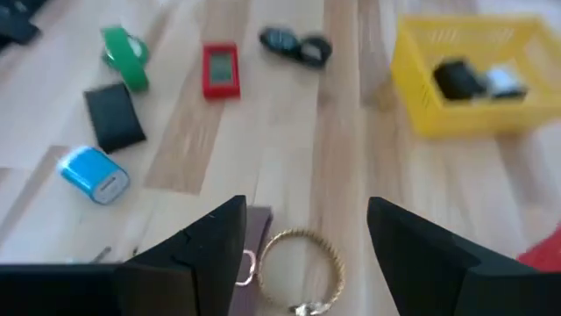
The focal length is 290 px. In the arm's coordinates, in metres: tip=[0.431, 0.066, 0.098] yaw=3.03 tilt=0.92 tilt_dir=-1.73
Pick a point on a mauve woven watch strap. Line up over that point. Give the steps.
Mauve woven watch strap: pixel (259, 215)
Where the gripper would land: (284, 267)
Offset right in the picture ≈ -0.019 m
Offset up in the picture ≈ 0.032 m
Picture right, in the arm's axes = (cos(yaw), sin(yaw)) = (cos(3.03), sin(3.03)) = (-0.994, 0.111)
Picture up, in the arm's axes = (-sin(yaw), cos(yaw)) = (-0.111, -0.994)
Move = offset right × picture right + offset up × picture up = -0.019 × (-0.994, 0.111) + 0.032 × (-0.111, -0.994) = (0.015, -0.034) m
Goal = tip + move = (0.431, 0.066) + (0.015, -0.034) = (0.446, 0.032) m
Distance to move = √(0.015² + (-0.034)²) = 0.037 m
Lined up to begin with (within 0.02 m)? 0.037 ≥ 0.02, so no
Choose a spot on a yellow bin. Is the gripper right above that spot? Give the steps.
Yellow bin: pixel (511, 40)
Where the gripper would land: (284, 267)
Offset right in the picture ≈ 0.239 m
Offset up in the picture ≈ 0.222 m
Picture right, in the arm's axes = (cos(yaw), sin(yaw)) = (cos(3.03), sin(3.03)) = (-0.994, 0.111)
Picture up, in the arm's axes = (-sin(yaw), cos(yaw)) = (-0.111, -0.994)
Move = offset right × picture right + offset up × picture up = 0.239 × (-0.994, 0.111) + 0.222 × (-0.111, -0.994) = (-0.262, -0.194) m
Goal = tip + move = (0.431, 0.066) + (-0.262, -0.194) = (0.169, -0.128) m
Distance to move = √((-0.262)² + (-0.194)²) = 0.326 m
Lined up (within 0.02 m)? 0.326 ≥ 0.02, so no
